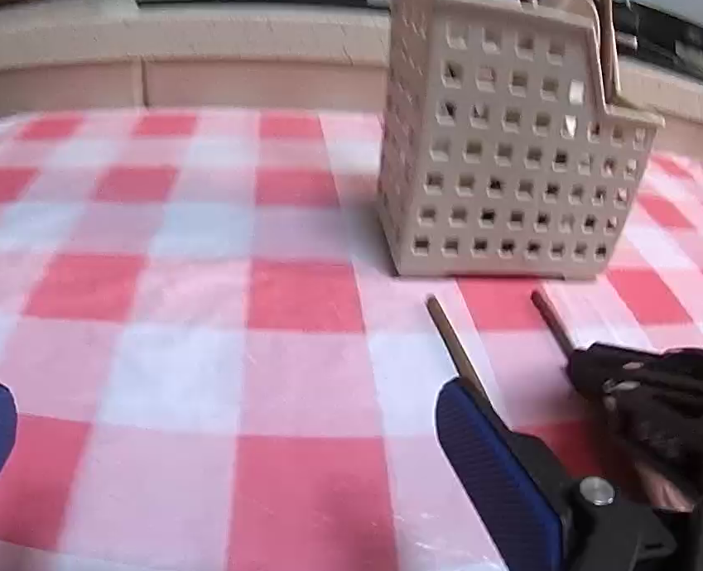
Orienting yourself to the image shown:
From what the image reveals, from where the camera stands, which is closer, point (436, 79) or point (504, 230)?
point (436, 79)

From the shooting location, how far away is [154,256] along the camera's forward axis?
10.56 inches

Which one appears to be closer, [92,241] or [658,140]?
[92,241]

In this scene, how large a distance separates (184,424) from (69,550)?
67 mm

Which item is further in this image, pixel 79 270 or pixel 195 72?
pixel 195 72

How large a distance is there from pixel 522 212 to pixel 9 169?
0.370m

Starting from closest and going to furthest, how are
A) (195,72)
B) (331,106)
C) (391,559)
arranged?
(391,559)
(195,72)
(331,106)

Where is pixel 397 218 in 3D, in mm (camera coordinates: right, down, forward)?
(25, -35, 272)

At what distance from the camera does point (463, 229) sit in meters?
0.264

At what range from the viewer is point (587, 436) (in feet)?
0.675

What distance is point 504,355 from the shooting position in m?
0.242

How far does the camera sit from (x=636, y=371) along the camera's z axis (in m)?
0.181

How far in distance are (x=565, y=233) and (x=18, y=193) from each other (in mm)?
361

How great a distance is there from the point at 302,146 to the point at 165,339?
237 mm

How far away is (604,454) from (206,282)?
0.693 ft

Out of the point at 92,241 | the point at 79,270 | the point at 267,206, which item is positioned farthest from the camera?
the point at 267,206

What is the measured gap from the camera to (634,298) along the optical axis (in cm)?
29.4

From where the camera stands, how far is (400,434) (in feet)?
0.651

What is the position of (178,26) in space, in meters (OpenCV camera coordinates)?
(-0.145, -0.231, 0.394)

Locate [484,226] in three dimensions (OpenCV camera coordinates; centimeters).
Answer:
(7.1, -3.0, 26.4)

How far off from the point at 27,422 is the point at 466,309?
215mm

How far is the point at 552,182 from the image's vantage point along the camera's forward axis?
25.2cm

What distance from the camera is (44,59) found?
0.385 metres
